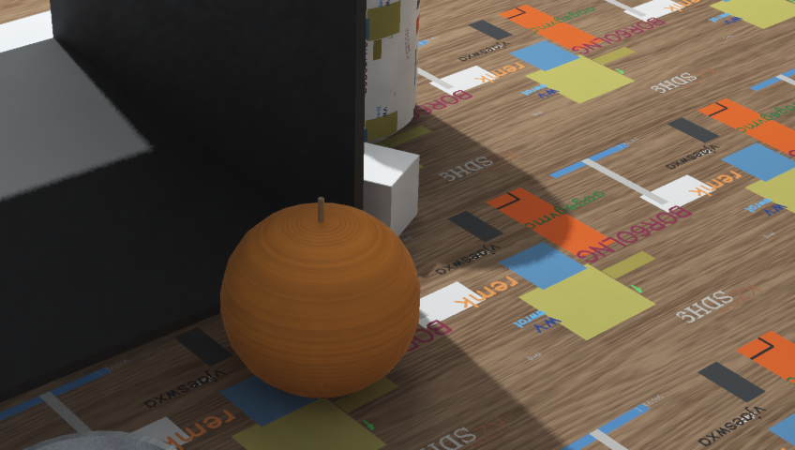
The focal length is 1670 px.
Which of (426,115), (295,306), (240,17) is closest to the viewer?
(295,306)

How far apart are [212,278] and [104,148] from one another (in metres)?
0.133

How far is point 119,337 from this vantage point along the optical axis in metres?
0.699

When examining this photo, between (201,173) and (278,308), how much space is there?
198 mm

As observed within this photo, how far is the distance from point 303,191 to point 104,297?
0.364ft

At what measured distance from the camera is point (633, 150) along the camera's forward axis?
0.861m

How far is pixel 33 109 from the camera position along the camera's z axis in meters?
0.870

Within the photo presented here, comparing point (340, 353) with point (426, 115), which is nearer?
point (340, 353)

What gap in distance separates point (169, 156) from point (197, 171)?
0.83 inches

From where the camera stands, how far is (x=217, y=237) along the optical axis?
0.768 metres

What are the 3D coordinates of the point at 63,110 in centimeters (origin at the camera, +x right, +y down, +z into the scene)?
(-17.4, -6.0, 87.0)

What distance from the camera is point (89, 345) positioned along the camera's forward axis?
0.694 m

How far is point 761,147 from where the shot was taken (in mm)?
867

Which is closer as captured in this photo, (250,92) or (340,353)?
(340,353)

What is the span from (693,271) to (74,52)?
1.227 feet

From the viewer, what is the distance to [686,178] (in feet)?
2.747

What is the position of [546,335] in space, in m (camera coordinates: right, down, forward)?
(0.064, 0.047, 0.719)

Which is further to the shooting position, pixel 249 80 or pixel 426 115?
pixel 426 115

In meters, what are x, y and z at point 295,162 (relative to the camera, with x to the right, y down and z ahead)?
(-0.047, -0.029, 0.777)

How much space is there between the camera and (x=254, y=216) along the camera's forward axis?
78.5cm

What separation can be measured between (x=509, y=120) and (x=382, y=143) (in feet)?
0.241

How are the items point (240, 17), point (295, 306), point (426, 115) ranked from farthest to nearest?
point (426, 115)
point (240, 17)
point (295, 306)

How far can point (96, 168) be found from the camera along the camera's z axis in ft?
2.689
